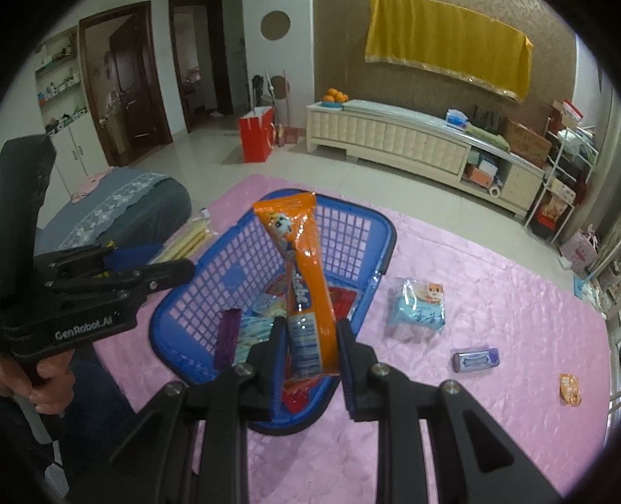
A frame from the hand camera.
depth at the purple bar at pixel (227, 339) - 24.7 cm
depth at the cracker pack at pixel (186, 244) - 15.1 cm
the orange snack packet at pixel (306, 279) camera depth - 11.1 cm
line length the light blue packet at pixel (419, 310) to the pink tablecloth at pixel (484, 271) - 21.5 cm
